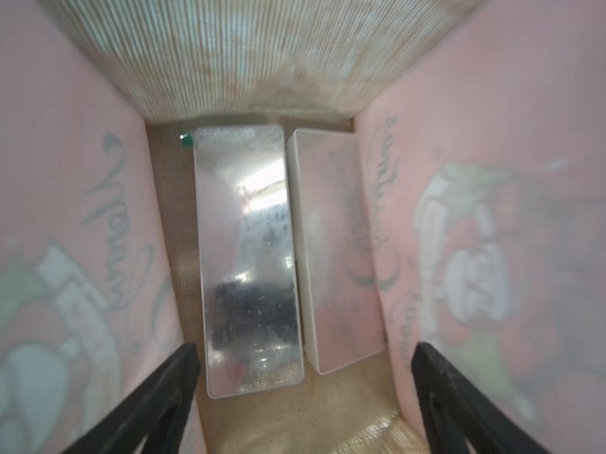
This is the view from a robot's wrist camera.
Q: depth from camera for the canvas bag at column 279, row 58
A: 130 millimetres
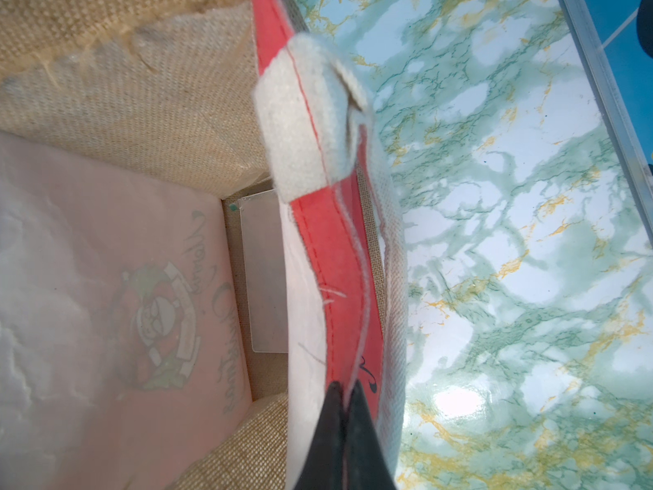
Q: depth from camera for the canvas bag at column 116, row 96
A: 126 millimetres
